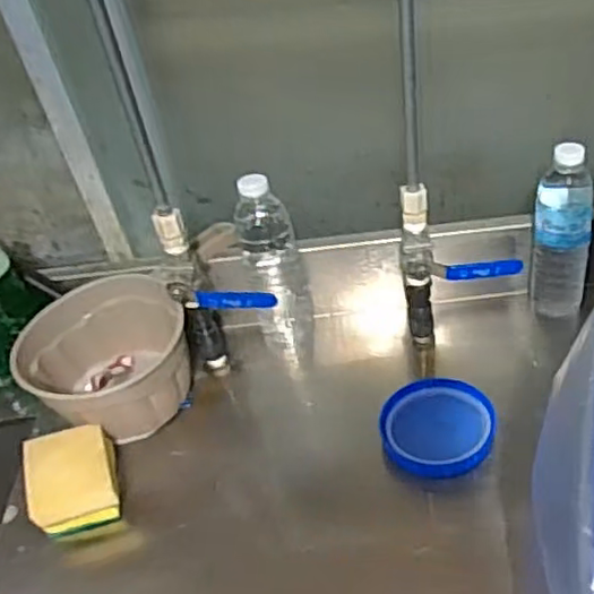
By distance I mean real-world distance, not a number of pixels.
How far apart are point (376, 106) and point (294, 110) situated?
10.4 cm

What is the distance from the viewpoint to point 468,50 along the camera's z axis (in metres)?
0.89

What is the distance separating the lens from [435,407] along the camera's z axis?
0.75 m

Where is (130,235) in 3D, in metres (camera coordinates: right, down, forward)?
(-0.202, -0.070, 0.986)

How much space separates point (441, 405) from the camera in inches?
29.42

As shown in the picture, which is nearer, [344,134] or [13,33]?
[13,33]

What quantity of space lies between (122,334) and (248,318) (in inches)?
6.61

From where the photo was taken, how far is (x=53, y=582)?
69.5 cm

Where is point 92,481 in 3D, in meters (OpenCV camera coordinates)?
(-0.194, 0.183, 0.720)

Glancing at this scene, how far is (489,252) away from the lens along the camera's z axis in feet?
2.83

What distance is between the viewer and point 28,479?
733 mm

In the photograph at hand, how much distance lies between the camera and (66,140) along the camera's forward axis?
0.91m

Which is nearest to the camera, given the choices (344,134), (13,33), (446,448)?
(446,448)

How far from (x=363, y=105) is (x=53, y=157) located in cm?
38.0

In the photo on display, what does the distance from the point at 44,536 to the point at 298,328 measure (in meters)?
0.36

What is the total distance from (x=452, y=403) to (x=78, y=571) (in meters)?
0.41

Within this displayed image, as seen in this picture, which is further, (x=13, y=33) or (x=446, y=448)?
(x=13, y=33)

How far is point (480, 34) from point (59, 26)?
463mm

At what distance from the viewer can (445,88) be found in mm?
891

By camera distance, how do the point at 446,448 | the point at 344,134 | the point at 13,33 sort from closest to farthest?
the point at 446,448, the point at 13,33, the point at 344,134

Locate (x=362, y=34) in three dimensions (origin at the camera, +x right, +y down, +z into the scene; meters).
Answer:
(0.090, -0.320, 0.947)

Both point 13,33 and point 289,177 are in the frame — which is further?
point 289,177

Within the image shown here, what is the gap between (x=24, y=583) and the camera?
2.305 feet
